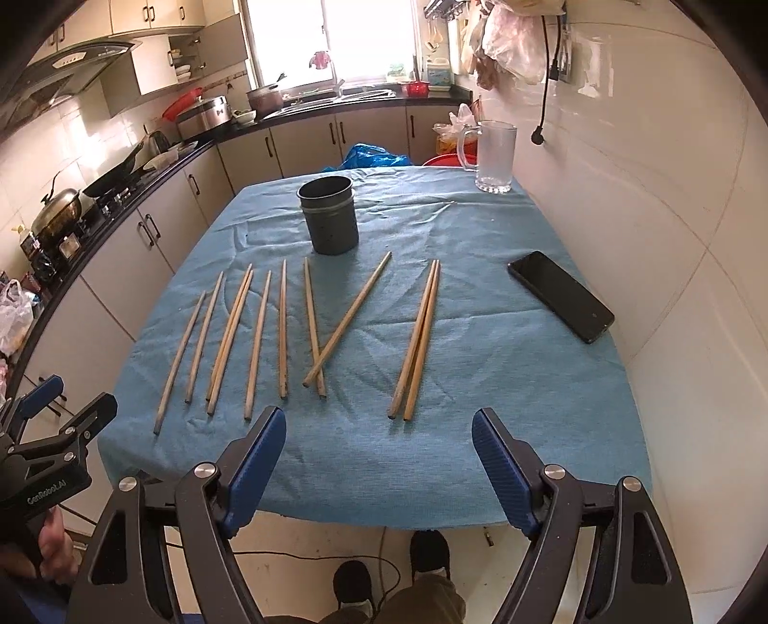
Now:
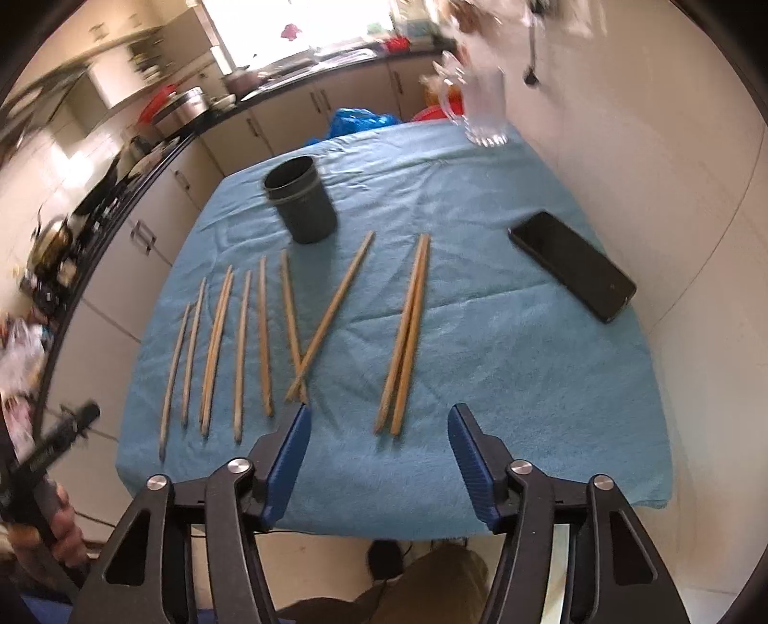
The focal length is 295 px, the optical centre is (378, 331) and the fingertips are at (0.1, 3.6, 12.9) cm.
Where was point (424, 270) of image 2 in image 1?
[435, 289]
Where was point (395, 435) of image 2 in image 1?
[407, 421]
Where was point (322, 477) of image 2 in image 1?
[334, 456]
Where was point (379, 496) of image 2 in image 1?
[390, 474]
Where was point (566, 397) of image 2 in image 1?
[553, 399]
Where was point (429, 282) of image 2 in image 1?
[439, 299]
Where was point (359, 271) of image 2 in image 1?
[377, 284]
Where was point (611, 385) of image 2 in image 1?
[592, 392]
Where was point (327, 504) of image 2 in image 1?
[338, 482]
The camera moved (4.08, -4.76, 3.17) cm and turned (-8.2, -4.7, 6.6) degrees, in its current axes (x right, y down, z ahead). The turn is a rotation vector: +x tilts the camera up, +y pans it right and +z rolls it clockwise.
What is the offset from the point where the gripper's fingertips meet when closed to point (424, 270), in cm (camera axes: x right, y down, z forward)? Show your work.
Same point in image 1: (435, 289)
Lens distortion: small
Corrected for the turn = (435, 289) rotated by (8.2, 4.7, -6.6) degrees = (455, 235)
Parallax in y = 235 - 270 = -35 px
Pixels from centre = 235 - 331 = -96 px
Depth = (focal length × move down - pixels from centre × move ahead) / parallax = (295 × (-4.76) - (-96) × 3.17) / (-35) = (-1404.2 - (-304.32)) / (-35) = -1099.88 / (-35) = 31.4 cm
Right of the camera = (x - centre x) × depth / focal length = (424 - 378) × 31.4 / 295 = 4.9 cm
Down from the camera = (y - centre y) × depth / focal length = (270 - 331) × 31.4 / 295 = -6.5 cm
Offset = (right, down, depth) - fingertips = (4.9, -6.5, 31.4) - (0.1, 3.6, 12.9) = (4.8, -10.1, 18.5) cm
Between the fingers? no
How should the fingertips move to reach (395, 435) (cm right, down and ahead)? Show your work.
Same point in image 1: (407, 421)
Lens distortion: small
Corrected for the turn = (407, 421) rotated by (8.2, 4.7, -6.6) degrees = (438, 372)
Parallax in y = 372 - 435 = -63 px
Pixels from centre = 372 - 331 = 41 px
Depth = (focal length × move down - pixels from centre × move ahead) / parallax = (295 × (-4.76) - 41 × 3.17) / (-63) = (-1404.2 - 129.97) / (-63) = -1534.17 / (-63) = 24.4 cm
Right of the camera ≈ 1.4 cm
Down from the camera ≈ 8.9 cm
Offset = (right, down, depth) - fingertips = (1.4, 8.9, 24.4) - (0.1, 3.6, 12.9) = (1.3, 5.3, 11.5) cm
Between the fingers? no
